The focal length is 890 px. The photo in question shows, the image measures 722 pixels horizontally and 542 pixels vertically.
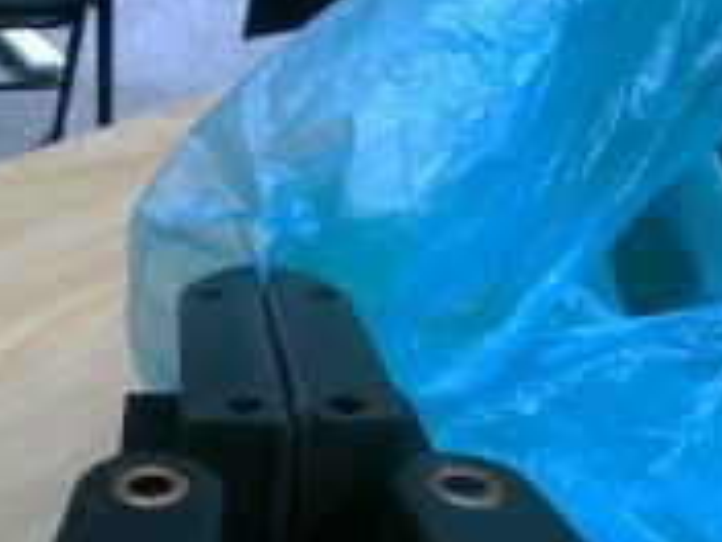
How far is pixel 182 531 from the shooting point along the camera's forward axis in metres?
0.065

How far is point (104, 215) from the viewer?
18.29 inches

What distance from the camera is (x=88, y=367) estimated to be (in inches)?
14.94

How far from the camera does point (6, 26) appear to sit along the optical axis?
1.027 meters

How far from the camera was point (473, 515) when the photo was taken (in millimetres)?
72

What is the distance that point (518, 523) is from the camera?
0.071m

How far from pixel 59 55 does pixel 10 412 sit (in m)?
1.467

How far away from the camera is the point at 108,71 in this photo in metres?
1.153

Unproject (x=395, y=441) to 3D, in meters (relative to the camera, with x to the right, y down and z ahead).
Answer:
(0.003, 0.015, 0.081)

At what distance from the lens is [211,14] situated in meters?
2.057

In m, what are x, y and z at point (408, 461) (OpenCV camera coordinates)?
(0.004, 0.016, 0.078)

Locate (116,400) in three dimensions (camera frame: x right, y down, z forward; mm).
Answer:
(-105, 56, 370)

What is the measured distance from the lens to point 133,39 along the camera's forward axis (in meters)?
1.901
